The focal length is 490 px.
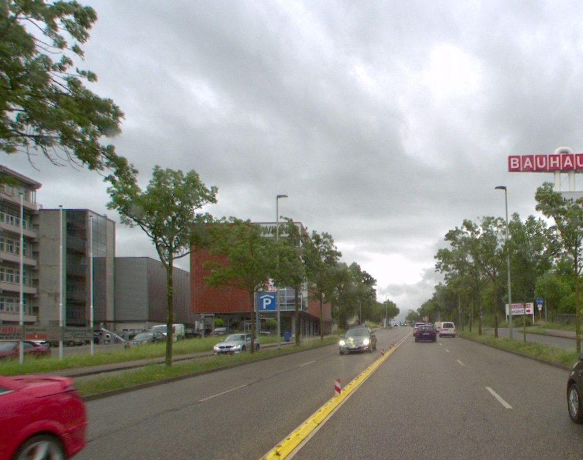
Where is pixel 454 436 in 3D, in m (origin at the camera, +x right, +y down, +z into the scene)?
(2.14, 2.68, 5.87)

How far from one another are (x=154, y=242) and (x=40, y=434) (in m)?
15.8

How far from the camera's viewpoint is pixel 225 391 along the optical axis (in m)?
12.5

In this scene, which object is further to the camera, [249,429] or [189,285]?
[189,285]

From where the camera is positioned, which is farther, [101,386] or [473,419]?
[473,419]

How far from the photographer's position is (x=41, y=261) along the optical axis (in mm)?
87289

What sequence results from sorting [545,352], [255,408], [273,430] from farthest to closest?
[545,352], [255,408], [273,430]

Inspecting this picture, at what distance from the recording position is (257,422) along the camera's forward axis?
25.6 ft

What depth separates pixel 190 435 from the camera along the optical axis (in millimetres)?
7332

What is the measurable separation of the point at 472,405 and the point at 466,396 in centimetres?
111

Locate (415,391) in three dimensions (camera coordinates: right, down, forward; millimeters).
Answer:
(2765, 3524, 10234)

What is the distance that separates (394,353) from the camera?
23.7m

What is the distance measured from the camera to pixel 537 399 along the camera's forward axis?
8.42 metres

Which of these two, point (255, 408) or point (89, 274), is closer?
point (255, 408)

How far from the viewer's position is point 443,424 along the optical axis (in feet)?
21.5

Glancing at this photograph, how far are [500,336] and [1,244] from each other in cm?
7424

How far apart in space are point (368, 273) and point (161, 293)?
1914 inches

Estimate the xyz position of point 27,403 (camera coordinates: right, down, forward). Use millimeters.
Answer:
(-2326, 1595, 4955)

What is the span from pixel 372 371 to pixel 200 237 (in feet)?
32.5

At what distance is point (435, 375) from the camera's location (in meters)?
13.4

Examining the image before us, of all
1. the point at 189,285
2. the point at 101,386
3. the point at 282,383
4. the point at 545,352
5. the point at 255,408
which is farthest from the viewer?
the point at 189,285

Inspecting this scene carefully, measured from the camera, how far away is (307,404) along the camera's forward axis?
919 cm

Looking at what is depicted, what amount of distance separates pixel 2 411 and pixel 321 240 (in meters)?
33.1
